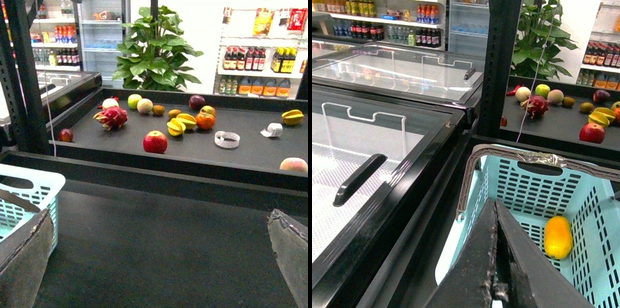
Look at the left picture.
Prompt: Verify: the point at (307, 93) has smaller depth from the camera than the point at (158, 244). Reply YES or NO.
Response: NO

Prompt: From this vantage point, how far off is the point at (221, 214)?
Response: about 0.738 meters

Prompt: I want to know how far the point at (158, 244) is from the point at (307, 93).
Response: about 1.222 meters

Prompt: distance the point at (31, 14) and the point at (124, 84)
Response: about 1.464 meters

